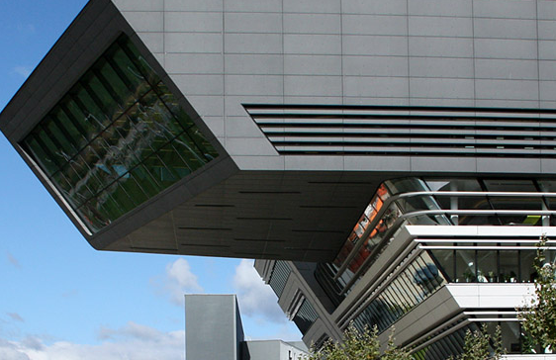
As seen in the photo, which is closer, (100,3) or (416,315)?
(100,3)

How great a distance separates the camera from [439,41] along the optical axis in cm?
3979

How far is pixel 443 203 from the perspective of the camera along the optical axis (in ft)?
132

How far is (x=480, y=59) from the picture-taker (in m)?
39.8

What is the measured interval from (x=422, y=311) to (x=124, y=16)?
18036 millimetres

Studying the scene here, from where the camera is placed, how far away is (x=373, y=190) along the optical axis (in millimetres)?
41942

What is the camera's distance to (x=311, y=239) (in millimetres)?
53133

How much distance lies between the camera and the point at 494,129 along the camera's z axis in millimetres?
39610

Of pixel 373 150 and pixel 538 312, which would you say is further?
pixel 373 150

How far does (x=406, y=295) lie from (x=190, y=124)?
1341 cm

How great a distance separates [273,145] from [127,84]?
6.85m

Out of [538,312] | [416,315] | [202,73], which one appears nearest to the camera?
[538,312]

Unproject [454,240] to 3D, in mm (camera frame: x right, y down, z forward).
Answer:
(7080, 2434, 39815)

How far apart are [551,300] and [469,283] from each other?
14.7 metres

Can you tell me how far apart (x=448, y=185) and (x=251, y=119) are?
8394 mm

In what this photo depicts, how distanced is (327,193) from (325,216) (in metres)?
4.75

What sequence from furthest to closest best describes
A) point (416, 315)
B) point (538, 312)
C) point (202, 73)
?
point (416, 315)
point (202, 73)
point (538, 312)

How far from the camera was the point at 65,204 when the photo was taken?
1986 inches

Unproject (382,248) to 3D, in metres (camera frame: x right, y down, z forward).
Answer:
(4.75, 3.13, 45.27)

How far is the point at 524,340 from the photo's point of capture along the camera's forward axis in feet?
133

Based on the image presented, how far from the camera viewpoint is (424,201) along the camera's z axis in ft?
132

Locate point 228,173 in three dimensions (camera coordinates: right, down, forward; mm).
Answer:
(-1916, -238, 38580)

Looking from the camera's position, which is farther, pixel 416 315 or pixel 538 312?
pixel 416 315
